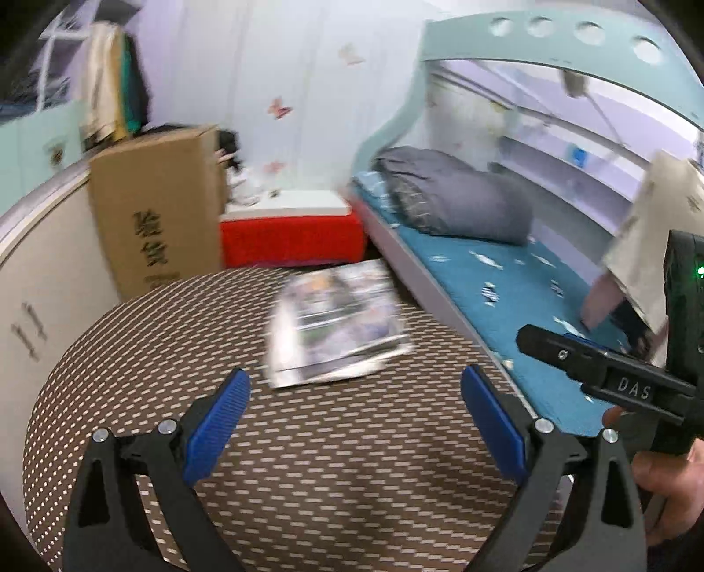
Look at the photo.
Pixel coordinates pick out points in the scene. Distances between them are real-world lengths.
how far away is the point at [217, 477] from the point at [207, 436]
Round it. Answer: As the crow flies, the point at [207, 436] to the point at [217, 477] is 0.14 m.
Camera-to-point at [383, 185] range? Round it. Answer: The camera depth at the point at [383, 185] is 1.44 m.
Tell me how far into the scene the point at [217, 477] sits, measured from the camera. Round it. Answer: The z-distance from the camera to the point at [217, 477] is 0.15 m.
